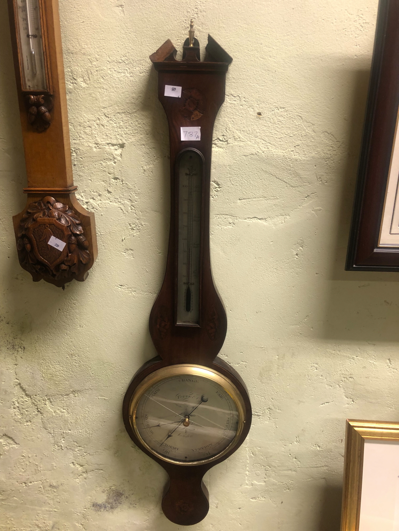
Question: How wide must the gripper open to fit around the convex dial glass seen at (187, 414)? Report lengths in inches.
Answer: 7.6 in

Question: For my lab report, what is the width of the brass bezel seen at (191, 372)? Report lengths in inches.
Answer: 8.6 in

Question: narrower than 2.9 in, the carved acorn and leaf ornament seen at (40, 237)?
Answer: no

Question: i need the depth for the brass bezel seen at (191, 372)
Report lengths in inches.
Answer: 28.7 in

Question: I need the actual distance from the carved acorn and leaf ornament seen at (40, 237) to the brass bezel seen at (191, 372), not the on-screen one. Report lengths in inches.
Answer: 14.5 in

